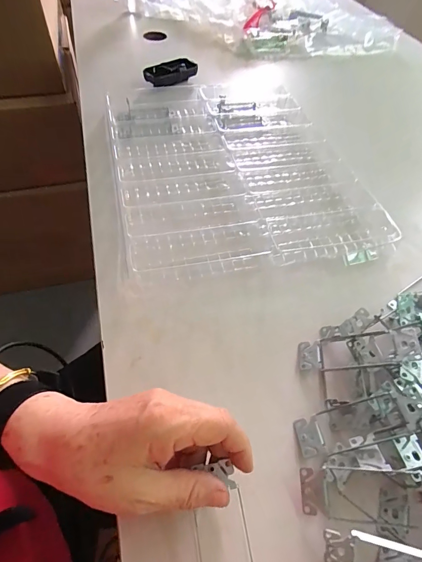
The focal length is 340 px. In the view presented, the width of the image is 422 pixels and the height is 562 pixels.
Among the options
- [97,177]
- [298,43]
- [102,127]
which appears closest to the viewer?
[97,177]

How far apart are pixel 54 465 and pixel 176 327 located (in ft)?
0.586

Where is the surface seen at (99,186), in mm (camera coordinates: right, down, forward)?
(-161, -137, 493)

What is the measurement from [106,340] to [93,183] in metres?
0.261

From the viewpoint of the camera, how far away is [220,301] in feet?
1.281

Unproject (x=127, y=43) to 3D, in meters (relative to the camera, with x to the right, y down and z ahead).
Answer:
(-0.215, -0.611, 0.874)

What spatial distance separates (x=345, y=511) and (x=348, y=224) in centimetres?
33.6

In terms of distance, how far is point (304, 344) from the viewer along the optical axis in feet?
1.165

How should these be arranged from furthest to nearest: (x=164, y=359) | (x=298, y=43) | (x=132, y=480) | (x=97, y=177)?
(x=298, y=43) → (x=97, y=177) → (x=164, y=359) → (x=132, y=480)

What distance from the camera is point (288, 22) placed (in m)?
0.879

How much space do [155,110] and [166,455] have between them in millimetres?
577

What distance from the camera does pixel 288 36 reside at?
2.635ft

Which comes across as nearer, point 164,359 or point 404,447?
point 404,447

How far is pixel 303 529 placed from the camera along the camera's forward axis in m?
0.262

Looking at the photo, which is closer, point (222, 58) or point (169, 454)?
point (169, 454)

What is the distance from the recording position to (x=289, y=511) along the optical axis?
269mm

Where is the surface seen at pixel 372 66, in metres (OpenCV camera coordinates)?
(0.394, -0.524, 0.831)

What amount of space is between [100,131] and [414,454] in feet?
1.943

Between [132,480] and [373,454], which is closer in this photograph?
[132,480]

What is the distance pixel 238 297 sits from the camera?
1.297 ft

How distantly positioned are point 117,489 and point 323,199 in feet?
1.456

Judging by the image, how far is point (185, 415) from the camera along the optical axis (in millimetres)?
229

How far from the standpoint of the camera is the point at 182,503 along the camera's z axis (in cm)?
22.5
